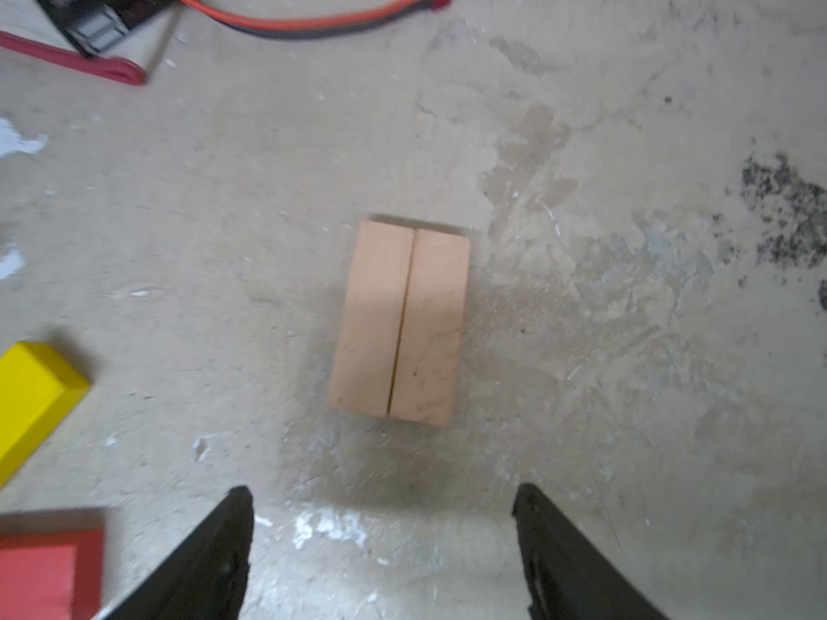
Question: Starting a slow downward pan at the top of the picture, which would a viewer see before the other: the red block at column 16, row 577 or the tan block at column 422, row 401?
A) the red block
B) the tan block
Answer: B

Question: If the red block at column 16, row 577 were knocked directly away from the tan block at column 422, row 401, would it slide toward the left or right edge of the picture?
A) left
B) right
Answer: A

Question: In the camera's view, which way, left or right, should the red block at column 16, row 577 be pushed to move it away from the gripper?
A) left
B) right
Answer: A

